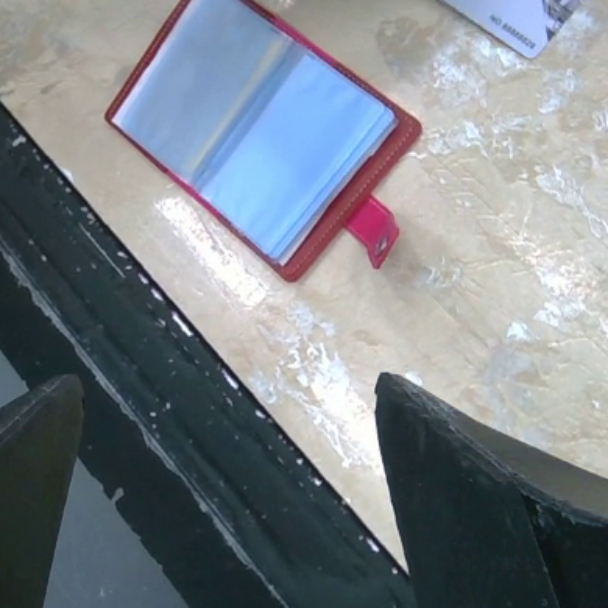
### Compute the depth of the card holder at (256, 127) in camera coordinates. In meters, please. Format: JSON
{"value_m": 0.33}

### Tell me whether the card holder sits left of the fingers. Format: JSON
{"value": false}

